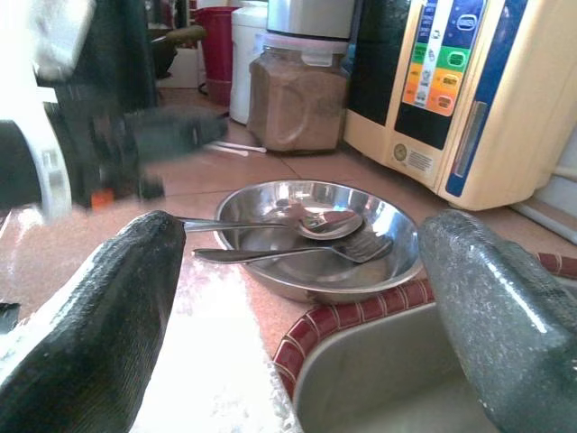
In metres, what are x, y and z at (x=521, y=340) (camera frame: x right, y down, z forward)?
(0.041, 0.022, 0.061)

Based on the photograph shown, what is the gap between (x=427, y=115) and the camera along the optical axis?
367 millimetres

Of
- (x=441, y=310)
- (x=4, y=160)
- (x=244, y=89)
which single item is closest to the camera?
(x=441, y=310)

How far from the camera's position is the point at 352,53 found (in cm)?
47.1

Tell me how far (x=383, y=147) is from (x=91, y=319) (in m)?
0.416

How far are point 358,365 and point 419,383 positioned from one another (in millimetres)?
100

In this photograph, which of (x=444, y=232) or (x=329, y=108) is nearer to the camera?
(x=444, y=232)

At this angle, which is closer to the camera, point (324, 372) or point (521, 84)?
point (324, 372)

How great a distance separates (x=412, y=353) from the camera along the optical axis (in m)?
0.298

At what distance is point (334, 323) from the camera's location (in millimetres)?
246

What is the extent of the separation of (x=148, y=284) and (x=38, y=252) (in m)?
0.254

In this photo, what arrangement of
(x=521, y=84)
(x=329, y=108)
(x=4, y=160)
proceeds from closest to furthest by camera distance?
1. (x=4, y=160)
2. (x=521, y=84)
3. (x=329, y=108)

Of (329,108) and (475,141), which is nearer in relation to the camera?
(475,141)

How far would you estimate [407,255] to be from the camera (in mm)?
271

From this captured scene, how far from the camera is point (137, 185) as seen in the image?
21.4cm

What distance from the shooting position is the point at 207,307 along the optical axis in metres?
0.176

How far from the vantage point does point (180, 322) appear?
169mm

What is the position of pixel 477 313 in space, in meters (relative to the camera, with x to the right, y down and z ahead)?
(0.039, 0.021, 0.072)

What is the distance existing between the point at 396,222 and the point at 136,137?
0.699 ft

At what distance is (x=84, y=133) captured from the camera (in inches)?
6.95

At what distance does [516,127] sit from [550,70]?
5.1cm

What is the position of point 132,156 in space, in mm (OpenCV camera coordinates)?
(-83, -30, 196)

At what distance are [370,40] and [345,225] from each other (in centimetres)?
25.5
